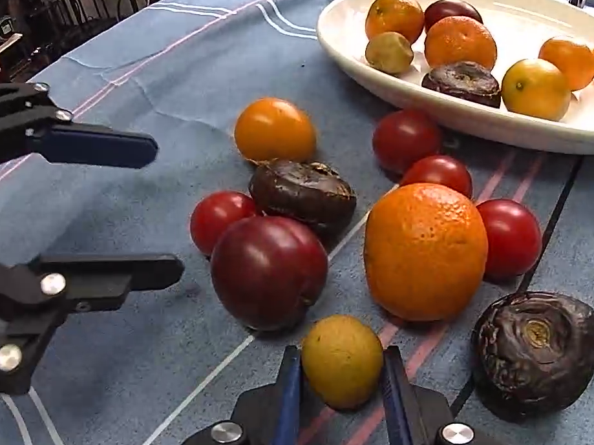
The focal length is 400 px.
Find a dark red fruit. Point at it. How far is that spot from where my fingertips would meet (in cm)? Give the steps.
Where the fingertips would meet: pixel (346, 367), depth ≈ 12.9 cm
Dark red fruit: pixel (267, 262), depth ≈ 11.9 cm
Forward = object depth − fingertip depth = 11.9 − 12.9 = -1.0 cm
Right of the fingertips ≈ -2.4 cm
Down from the fingertips ≈ -3.5 cm
Total distance = √(forward² + right² + down²) = √((-1.0)² + (-2.4)² + (-3.5)²) = 4.4 cm
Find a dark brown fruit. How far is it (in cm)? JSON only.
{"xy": [536, 343], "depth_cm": 10.9}
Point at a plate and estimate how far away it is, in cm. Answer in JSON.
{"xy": [503, 6], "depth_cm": 28.5}
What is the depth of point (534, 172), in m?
0.180
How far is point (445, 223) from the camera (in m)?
0.113
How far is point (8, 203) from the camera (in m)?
0.194
